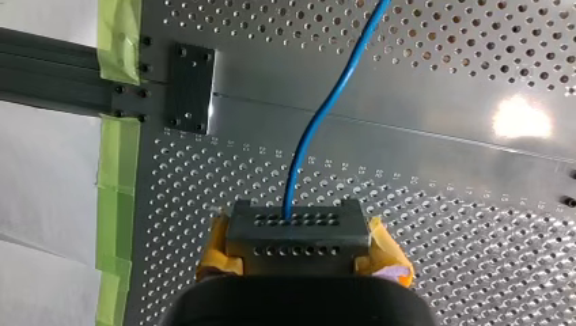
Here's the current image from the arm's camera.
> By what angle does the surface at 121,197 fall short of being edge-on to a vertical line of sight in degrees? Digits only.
90
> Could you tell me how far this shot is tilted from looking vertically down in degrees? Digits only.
16
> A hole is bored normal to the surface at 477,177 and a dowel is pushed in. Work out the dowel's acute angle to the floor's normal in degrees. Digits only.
0
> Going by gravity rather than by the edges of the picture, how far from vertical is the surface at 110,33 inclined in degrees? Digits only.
83
